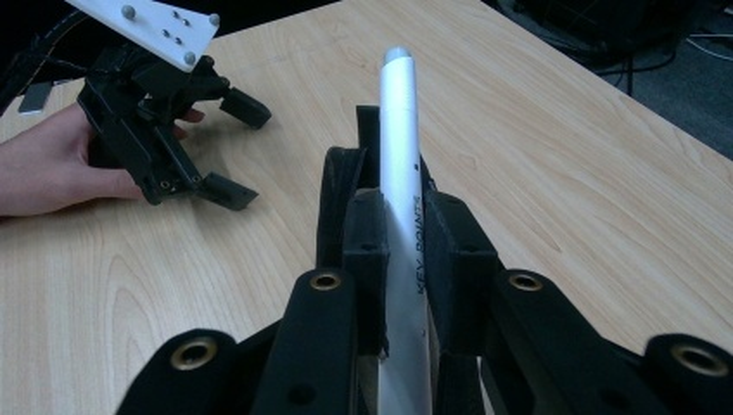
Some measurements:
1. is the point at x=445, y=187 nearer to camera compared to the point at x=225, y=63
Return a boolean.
true
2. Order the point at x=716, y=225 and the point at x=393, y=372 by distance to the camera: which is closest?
the point at x=393, y=372
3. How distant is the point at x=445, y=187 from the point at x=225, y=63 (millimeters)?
I get 282 mm.
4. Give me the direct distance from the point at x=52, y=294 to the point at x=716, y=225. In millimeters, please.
I get 482 mm.
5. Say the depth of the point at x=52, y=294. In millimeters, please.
That's 256 mm.
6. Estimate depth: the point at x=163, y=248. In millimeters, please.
Somewhere near 277 mm.
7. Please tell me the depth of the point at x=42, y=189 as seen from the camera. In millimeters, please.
I'd estimate 256 mm.
